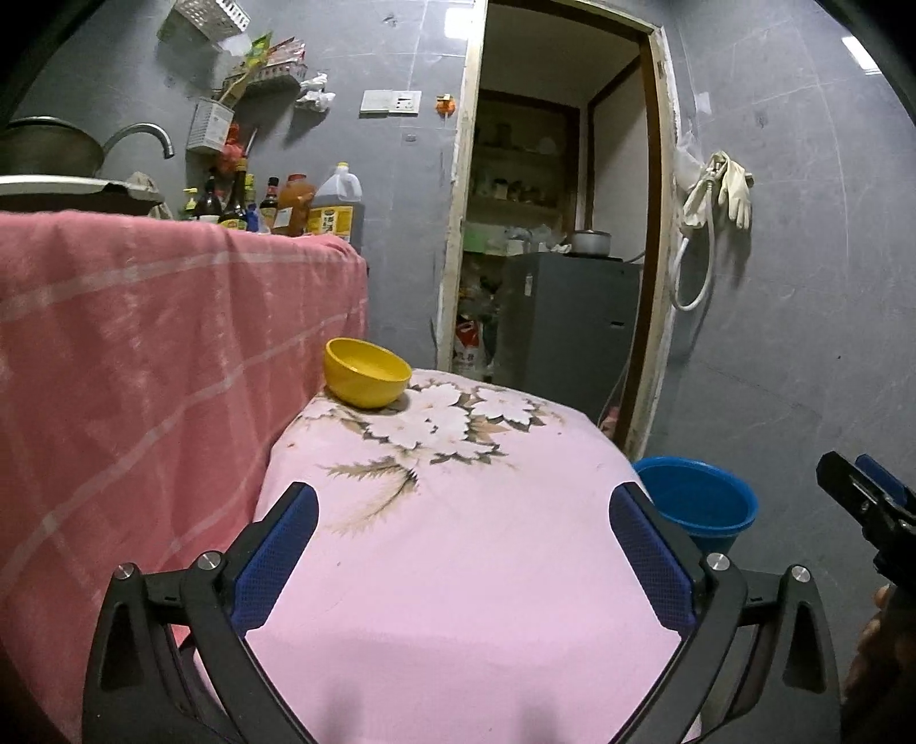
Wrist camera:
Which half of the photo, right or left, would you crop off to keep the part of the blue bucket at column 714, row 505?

Left

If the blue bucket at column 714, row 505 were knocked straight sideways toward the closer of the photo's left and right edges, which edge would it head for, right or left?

Right

